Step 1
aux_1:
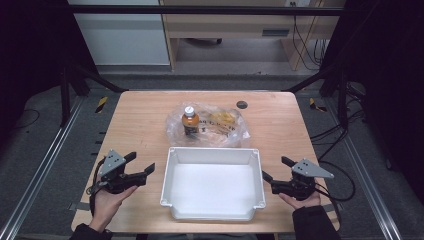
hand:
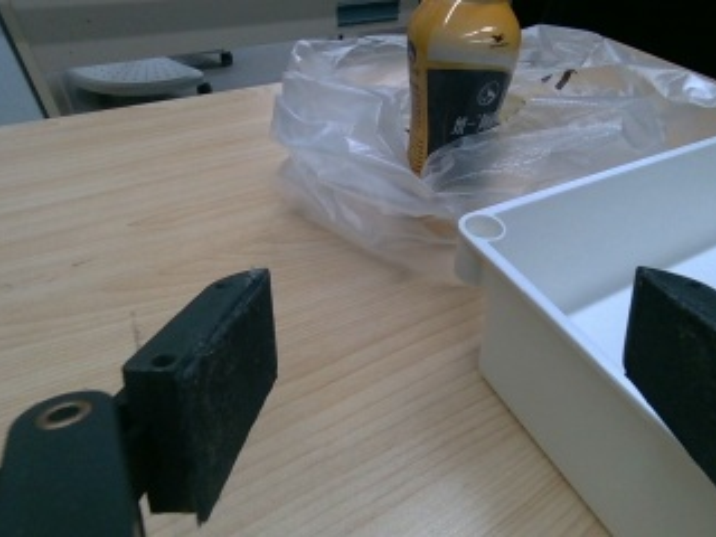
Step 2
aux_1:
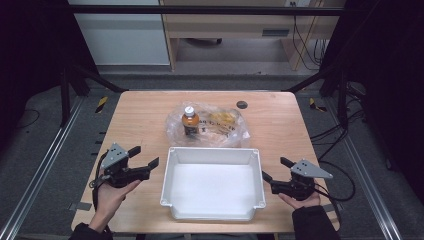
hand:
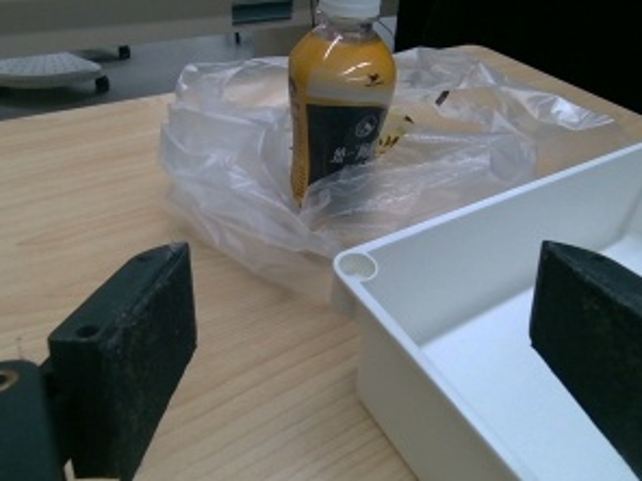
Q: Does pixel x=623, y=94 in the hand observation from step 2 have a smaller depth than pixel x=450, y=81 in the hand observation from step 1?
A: no
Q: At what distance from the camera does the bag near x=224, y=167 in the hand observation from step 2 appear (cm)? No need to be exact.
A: 24 centimetres
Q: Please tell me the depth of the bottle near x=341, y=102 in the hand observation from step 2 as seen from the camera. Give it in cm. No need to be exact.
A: 24 centimetres
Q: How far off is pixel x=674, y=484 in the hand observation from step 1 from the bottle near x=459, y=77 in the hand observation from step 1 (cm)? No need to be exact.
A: 19 centimetres
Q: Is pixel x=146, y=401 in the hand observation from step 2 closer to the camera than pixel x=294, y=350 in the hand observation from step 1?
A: yes
